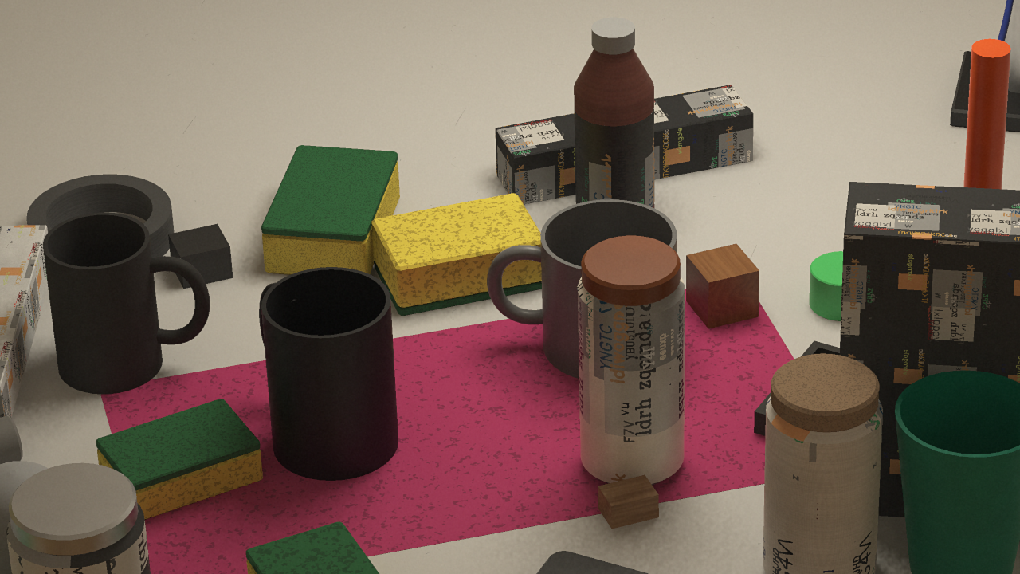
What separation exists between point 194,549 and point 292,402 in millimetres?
112

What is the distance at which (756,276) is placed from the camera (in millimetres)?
2188

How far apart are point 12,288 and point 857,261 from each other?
1.994 feet

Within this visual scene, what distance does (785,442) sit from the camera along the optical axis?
1890mm

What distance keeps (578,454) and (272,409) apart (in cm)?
19.8

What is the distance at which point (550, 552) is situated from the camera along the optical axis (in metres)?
1.99

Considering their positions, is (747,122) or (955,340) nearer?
(955,340)

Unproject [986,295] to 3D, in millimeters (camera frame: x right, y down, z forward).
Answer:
(282, 5, 1916)

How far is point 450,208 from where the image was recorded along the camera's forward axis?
88.99 inches

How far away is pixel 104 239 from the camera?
2163mm

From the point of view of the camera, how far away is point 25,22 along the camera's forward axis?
8.499 ft

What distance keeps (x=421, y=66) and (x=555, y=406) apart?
1.550 feet

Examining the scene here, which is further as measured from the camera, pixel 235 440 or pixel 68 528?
pixel 235 440

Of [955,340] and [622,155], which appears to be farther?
[622,155]

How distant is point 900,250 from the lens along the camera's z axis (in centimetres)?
190.8

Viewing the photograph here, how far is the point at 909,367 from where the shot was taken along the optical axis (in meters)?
1.95

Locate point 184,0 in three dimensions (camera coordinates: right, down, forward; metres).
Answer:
(-0.263, -0.231, 2.615)
